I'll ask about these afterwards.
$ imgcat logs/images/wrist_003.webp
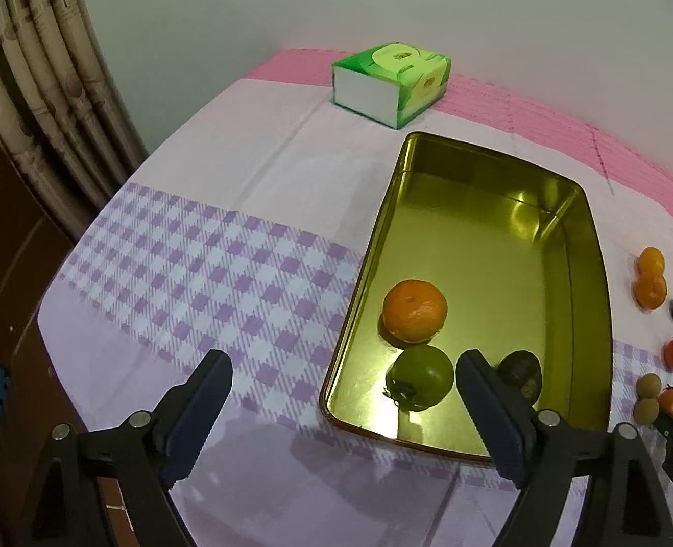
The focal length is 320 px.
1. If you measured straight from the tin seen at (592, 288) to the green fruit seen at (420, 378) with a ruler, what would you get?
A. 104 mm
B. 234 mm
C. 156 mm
C.
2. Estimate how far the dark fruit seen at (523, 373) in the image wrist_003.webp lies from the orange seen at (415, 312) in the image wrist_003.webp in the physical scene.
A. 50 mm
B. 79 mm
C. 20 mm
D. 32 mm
B.
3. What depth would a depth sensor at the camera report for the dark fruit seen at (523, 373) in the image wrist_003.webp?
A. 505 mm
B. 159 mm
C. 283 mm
B.
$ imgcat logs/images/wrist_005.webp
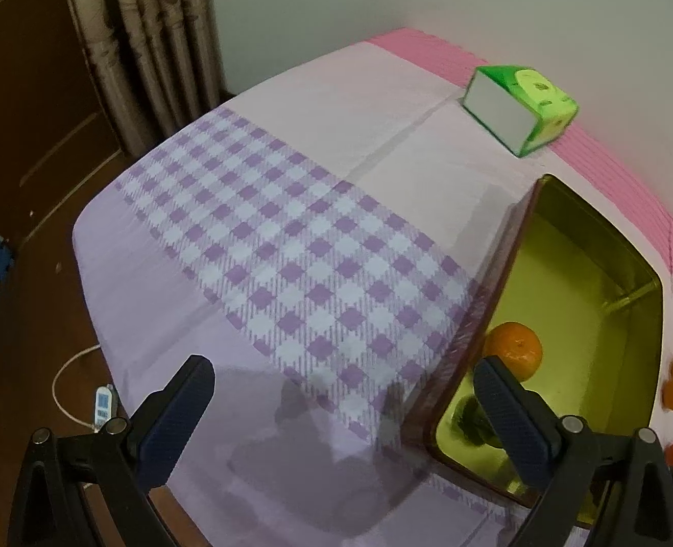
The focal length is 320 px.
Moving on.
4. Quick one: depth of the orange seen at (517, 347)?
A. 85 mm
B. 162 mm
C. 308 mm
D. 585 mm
B.
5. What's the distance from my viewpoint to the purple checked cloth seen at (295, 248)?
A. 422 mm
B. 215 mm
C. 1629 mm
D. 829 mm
B.
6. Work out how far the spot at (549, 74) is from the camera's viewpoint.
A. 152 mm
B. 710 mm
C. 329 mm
C.
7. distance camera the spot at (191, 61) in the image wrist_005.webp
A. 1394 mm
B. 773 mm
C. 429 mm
B.
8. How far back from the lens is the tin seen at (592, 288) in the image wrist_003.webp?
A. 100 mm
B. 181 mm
B.
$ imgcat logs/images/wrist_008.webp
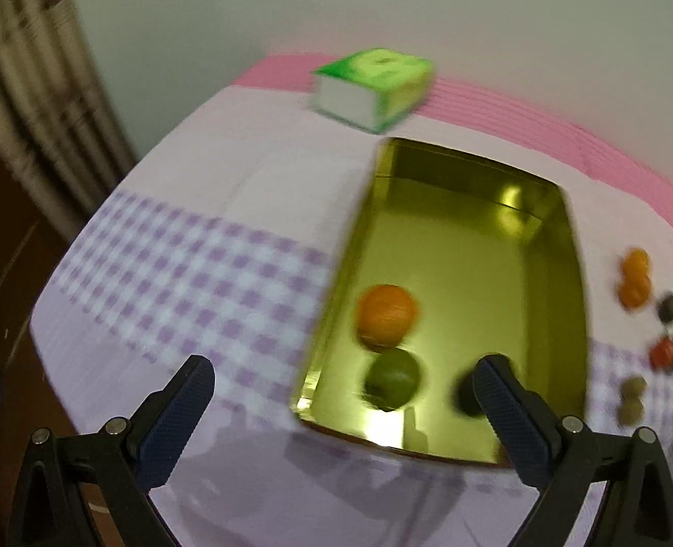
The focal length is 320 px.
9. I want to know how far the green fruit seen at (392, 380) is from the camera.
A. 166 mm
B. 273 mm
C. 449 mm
A.
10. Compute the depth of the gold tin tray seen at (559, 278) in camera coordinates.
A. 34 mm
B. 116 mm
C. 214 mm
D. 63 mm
C.
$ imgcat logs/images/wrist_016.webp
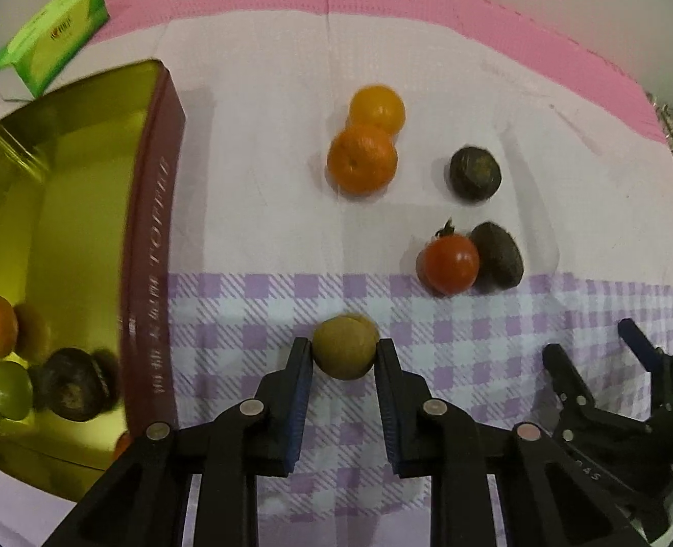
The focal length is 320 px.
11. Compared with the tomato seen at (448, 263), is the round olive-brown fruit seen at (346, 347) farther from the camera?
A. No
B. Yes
A.
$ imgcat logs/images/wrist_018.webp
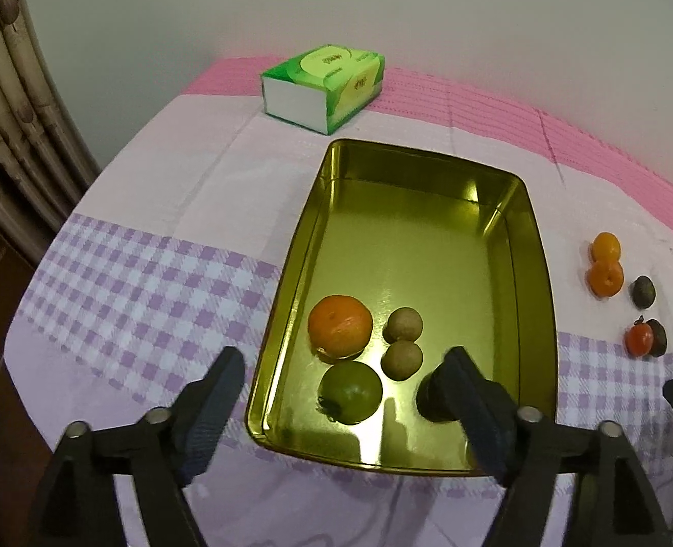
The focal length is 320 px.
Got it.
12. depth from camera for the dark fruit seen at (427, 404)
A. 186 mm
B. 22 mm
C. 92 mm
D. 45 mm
A.
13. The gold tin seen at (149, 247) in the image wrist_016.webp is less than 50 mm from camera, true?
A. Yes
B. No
B.
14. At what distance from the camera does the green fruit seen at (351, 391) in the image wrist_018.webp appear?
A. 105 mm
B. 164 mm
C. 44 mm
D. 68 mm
B.
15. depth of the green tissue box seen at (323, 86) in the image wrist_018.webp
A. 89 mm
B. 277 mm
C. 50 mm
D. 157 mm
B.
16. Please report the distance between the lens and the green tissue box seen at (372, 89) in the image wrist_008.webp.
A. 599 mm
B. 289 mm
B.
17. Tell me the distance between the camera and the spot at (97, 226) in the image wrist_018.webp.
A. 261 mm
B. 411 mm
A.
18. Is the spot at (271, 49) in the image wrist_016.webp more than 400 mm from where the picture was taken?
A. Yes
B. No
B.
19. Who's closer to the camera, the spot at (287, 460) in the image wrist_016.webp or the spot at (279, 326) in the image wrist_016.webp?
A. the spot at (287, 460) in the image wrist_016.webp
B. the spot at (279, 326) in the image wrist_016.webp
A.
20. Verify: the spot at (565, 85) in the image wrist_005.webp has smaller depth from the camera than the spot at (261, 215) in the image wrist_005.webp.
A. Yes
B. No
B.
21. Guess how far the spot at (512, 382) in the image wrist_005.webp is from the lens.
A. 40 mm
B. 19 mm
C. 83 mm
C.
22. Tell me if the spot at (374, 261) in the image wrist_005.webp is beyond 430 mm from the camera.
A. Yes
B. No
B.
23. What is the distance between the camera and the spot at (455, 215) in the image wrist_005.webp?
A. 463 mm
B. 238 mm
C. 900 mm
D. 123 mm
B.
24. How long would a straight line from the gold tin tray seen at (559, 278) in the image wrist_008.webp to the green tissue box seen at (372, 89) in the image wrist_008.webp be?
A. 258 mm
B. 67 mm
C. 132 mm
A.
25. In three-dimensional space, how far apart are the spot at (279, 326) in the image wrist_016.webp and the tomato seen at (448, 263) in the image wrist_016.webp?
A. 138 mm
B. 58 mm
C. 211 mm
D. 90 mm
D.
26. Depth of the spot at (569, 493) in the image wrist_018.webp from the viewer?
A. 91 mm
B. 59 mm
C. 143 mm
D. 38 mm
C.
